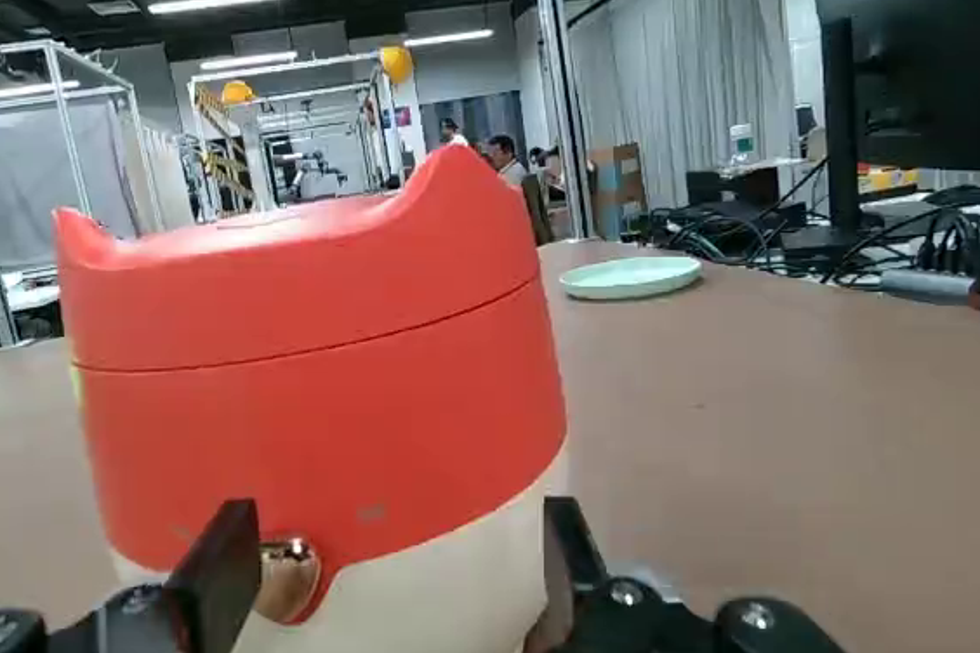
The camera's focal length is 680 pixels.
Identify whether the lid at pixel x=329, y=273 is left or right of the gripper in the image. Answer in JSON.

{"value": "left"}

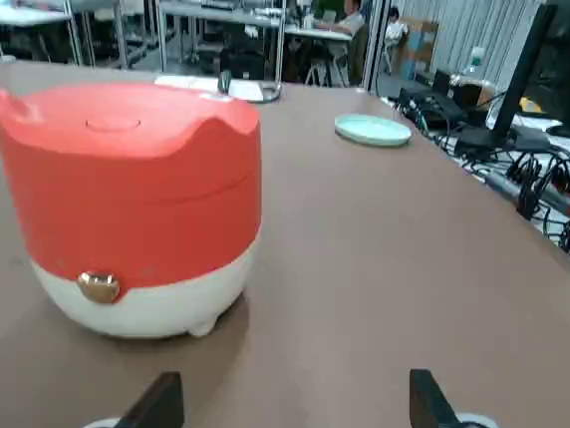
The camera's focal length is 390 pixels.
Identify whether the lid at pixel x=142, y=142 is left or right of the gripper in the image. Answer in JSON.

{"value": "left"}

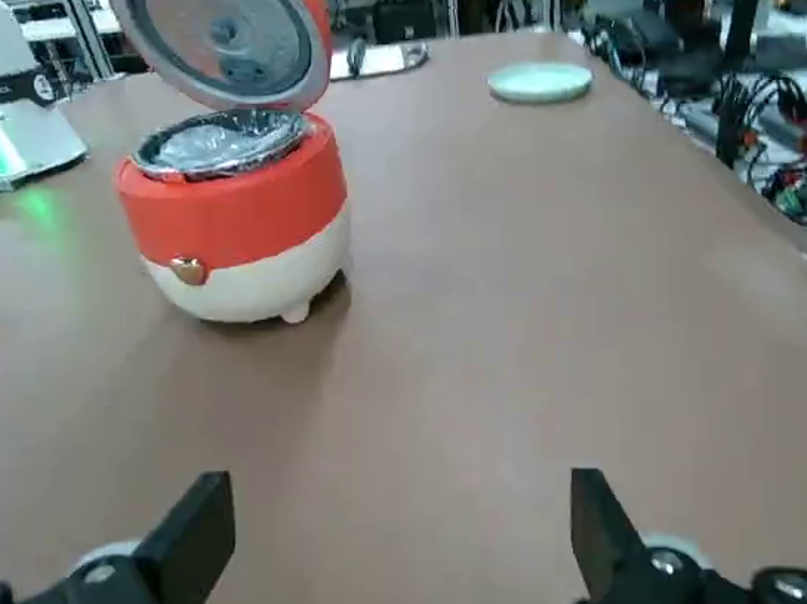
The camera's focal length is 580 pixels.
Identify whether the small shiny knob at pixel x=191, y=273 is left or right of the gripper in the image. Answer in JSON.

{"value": "left"}

